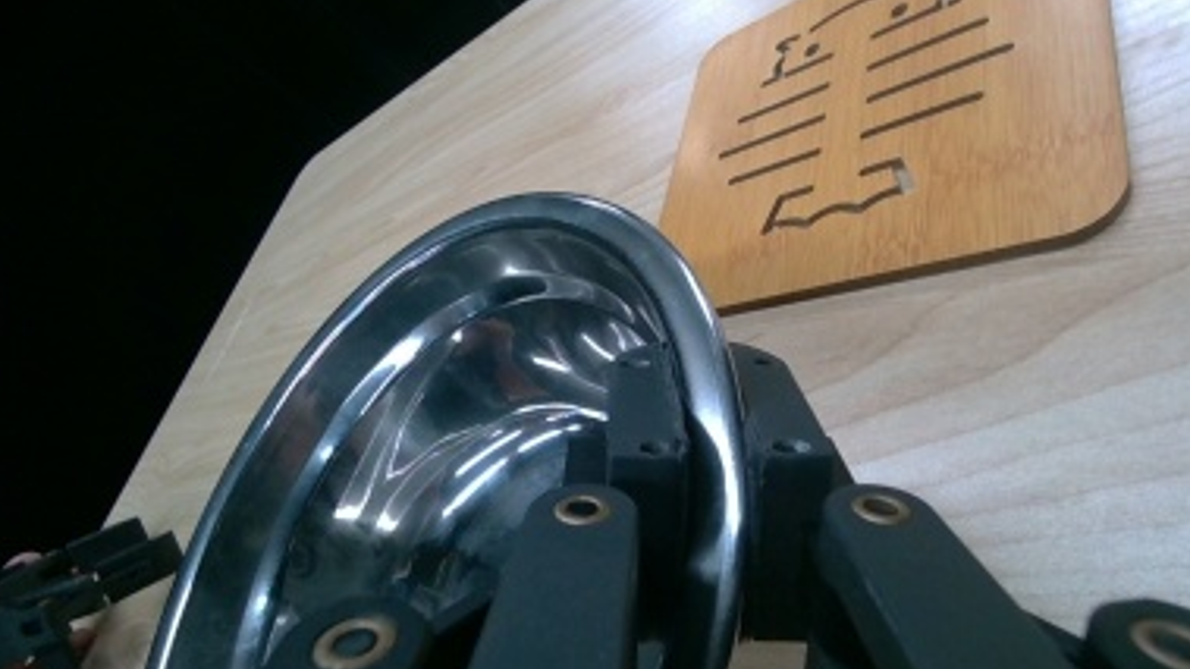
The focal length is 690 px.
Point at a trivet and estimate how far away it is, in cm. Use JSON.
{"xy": [915, 127], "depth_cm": 19.6}
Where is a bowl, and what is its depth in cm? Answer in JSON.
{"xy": [444, 456], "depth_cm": 17.6}
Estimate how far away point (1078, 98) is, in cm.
16.6
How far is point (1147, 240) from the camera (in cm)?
14.3
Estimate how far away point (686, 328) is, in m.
0.094
